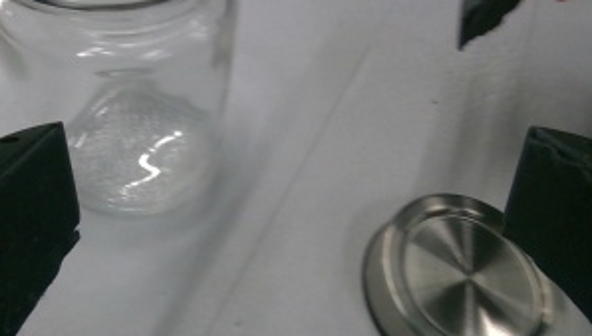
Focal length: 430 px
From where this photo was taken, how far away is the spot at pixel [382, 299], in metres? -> roughly 0.160 metres
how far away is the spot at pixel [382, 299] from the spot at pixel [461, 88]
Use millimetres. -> roughly 154 millimetres
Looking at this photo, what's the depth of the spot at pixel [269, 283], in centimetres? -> roughly 16.7 centimetres
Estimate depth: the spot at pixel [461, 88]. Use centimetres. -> roughly 26.2 centimetres
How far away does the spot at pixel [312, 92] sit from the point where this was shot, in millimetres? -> roughly 234 millimetres
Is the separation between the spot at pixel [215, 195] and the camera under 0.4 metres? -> yes
